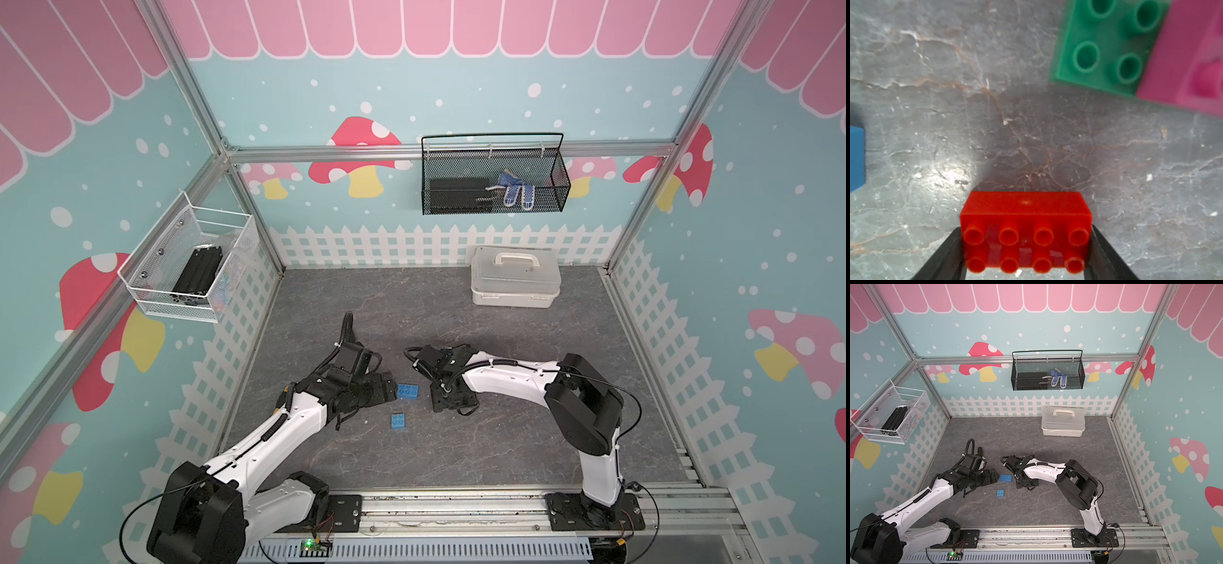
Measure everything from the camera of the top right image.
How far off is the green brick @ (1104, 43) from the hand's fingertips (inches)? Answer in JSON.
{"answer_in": 4}
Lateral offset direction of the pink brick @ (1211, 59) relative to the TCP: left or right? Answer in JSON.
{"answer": "right"}
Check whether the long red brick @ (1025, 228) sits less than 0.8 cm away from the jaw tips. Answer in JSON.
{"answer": false}
